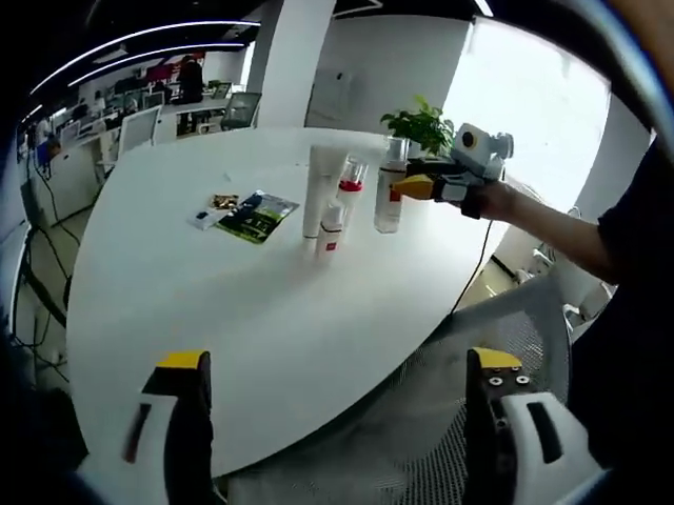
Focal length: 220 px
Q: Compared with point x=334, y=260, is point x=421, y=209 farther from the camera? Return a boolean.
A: True
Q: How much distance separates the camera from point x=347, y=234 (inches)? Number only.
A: 17.9
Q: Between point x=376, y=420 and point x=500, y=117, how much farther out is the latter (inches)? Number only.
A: 52.2
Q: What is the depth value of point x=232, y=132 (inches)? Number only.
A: 34.9
